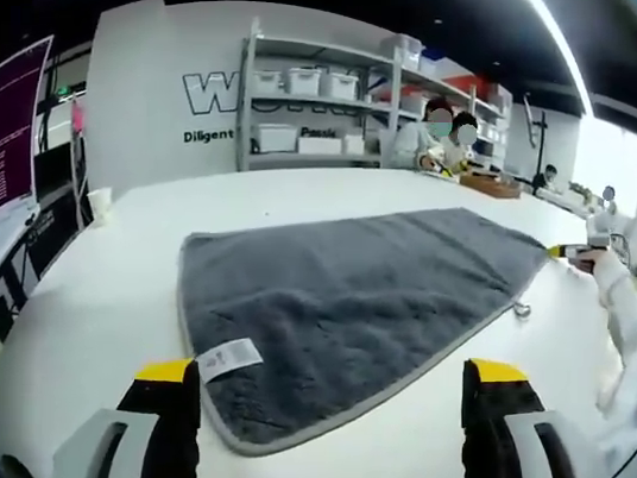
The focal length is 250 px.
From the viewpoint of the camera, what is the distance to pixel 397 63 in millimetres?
2133

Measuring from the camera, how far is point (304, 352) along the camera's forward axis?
19.6 cm

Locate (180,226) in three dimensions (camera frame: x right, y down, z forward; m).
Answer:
(-0.279, -0.028, 0.453)

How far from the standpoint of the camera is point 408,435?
12.6 cm

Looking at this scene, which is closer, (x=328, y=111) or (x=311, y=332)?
(x=311, y=332)

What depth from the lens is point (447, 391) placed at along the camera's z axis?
0.157m

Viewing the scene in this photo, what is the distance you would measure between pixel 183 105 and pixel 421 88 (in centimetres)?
312.2

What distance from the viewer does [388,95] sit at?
2912 millimetres

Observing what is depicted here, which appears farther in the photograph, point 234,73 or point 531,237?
point 234,73

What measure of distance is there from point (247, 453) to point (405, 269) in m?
0.289

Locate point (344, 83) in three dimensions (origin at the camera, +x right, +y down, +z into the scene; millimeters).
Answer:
(225, -1473, 2056)

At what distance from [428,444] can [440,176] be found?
1434 mm

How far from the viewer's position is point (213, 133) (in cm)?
232.2

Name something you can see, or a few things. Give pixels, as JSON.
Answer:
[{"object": "white table", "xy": [87, 326]}]

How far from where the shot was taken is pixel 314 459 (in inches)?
4.47

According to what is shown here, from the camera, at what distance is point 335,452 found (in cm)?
11.9

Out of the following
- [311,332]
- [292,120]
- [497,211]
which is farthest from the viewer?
[292,120]

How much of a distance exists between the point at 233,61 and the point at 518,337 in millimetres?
2960
